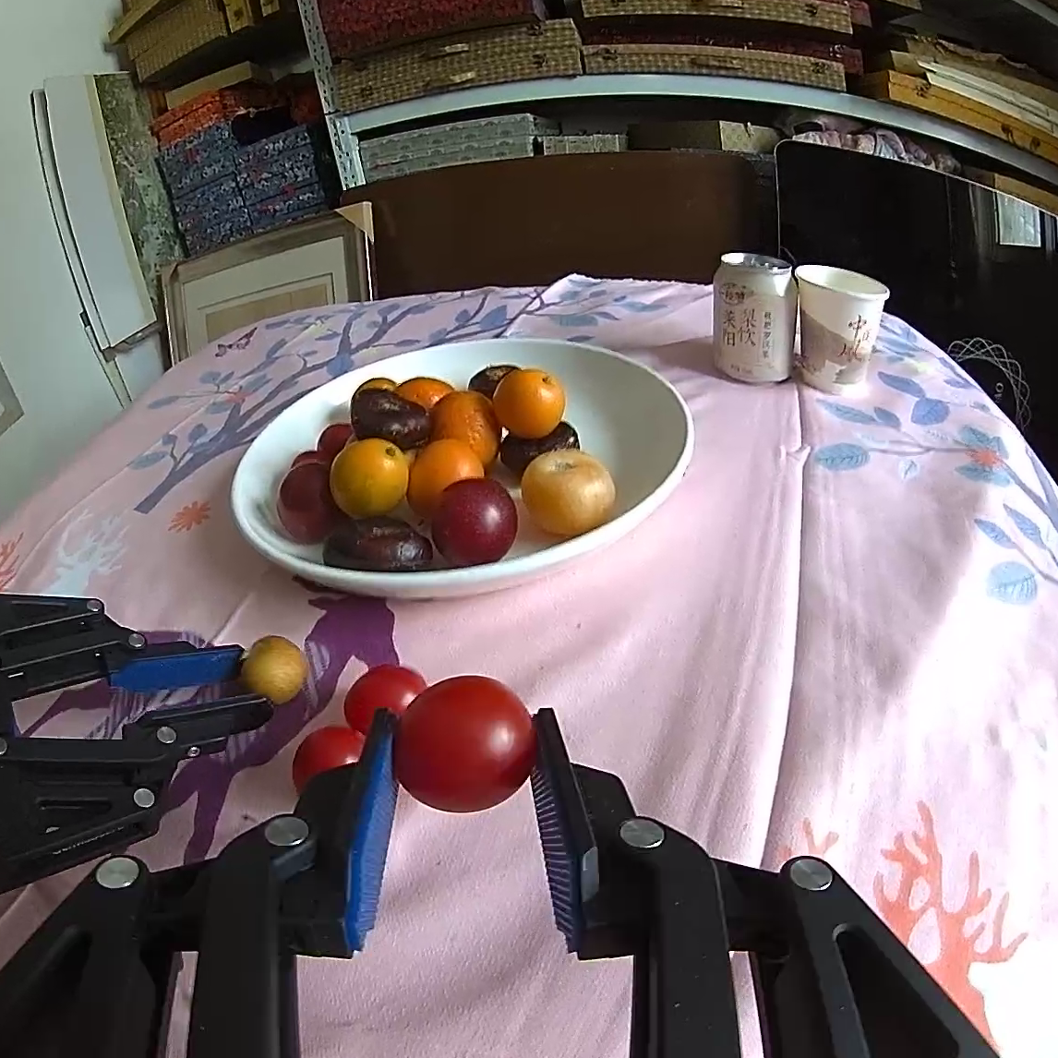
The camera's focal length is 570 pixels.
- which farther the red fruit at (474, 522) vs the can at (751, 283): The can
- farther from camera (the cherry tomato at (464, 738) vs the paper cup at (839, 305)): The paper cup
- gripper opening for the cherry tomato at (464, 738): 1 inch
- est. distance the cherry tomato at (464, 738) to the red fruit at (474, 522): 5 inches
